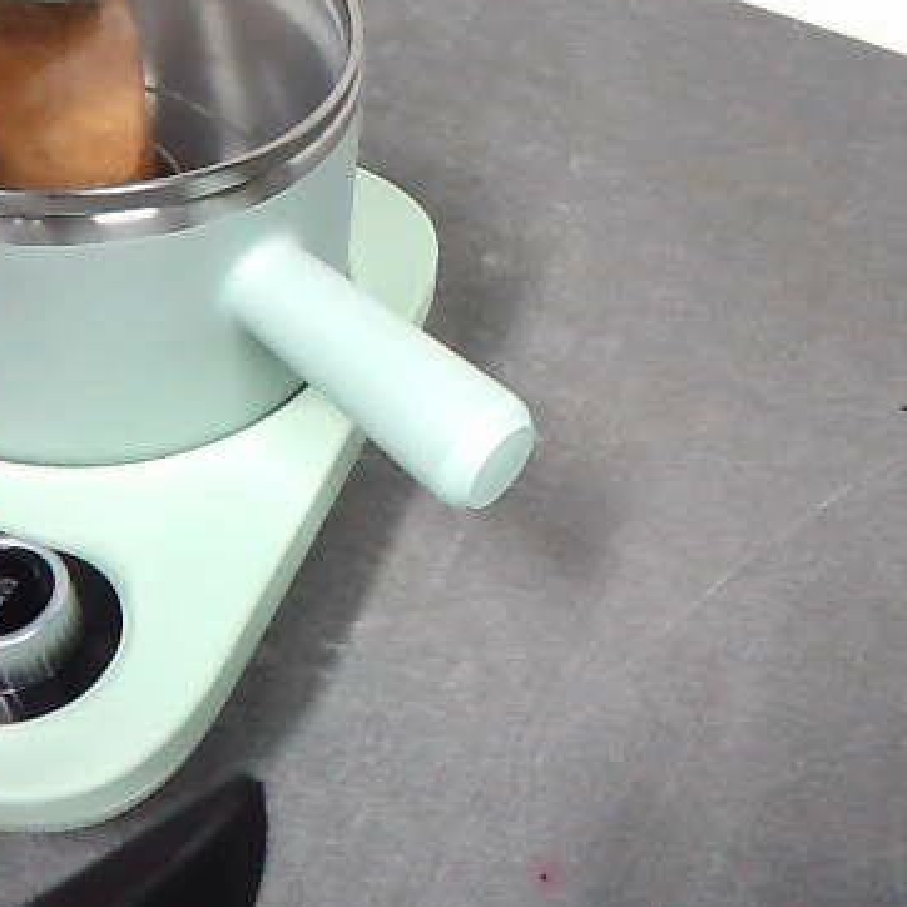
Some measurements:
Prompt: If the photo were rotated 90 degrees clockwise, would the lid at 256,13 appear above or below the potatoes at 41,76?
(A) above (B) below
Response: (B) below

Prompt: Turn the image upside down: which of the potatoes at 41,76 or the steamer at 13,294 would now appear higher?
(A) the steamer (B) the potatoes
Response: (A) the steamer

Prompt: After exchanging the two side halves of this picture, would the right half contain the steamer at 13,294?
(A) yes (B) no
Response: (A) yes

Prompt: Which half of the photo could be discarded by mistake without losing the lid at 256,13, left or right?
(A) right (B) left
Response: (A) right

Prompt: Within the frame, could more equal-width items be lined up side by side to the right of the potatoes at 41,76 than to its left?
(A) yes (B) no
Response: (A) yes

